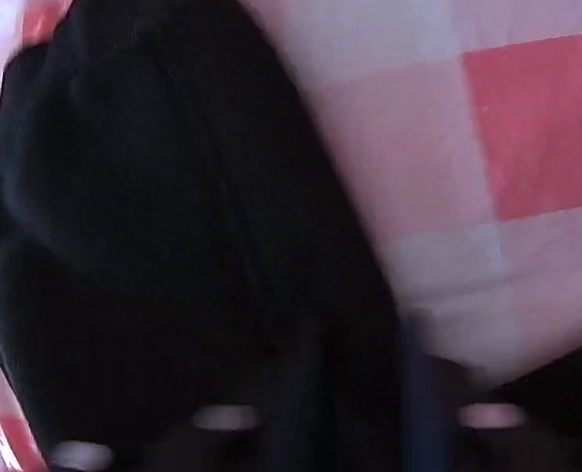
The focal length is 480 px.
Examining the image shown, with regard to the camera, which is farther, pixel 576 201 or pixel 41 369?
pixel 41 369

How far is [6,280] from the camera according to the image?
0.167 meters

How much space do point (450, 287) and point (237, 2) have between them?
0.425 feet

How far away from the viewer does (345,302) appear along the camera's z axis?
0.432ft

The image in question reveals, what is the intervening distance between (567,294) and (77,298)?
156 mm

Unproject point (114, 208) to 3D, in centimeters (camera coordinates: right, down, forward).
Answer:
(-6.1, -0.9, 15.9)

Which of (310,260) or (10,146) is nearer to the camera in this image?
(310,260)

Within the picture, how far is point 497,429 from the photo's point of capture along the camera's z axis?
7.4 cm

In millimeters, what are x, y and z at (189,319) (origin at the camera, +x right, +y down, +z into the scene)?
(-31, 26, 146)

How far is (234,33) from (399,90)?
0.212ft

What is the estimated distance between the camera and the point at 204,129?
153mm

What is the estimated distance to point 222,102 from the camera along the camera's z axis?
6.10 inches

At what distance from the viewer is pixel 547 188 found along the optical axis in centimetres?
12.0

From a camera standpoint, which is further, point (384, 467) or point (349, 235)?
point (349, 235)

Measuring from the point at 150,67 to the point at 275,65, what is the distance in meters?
0.048

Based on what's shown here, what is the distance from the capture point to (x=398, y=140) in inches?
5.48

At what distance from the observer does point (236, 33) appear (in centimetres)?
16.3

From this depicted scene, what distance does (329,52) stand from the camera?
15.4 cm

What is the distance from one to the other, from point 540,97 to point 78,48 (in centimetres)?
18.3

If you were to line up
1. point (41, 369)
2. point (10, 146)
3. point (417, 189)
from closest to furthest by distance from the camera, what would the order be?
point (417, 189)
point (41, 369)
point (10, 146)

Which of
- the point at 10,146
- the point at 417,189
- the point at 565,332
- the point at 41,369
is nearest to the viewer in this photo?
the point at 565,332

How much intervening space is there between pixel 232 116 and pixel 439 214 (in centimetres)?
7.2

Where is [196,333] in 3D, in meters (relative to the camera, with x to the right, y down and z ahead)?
(-0.030, 0.030, 0.145)
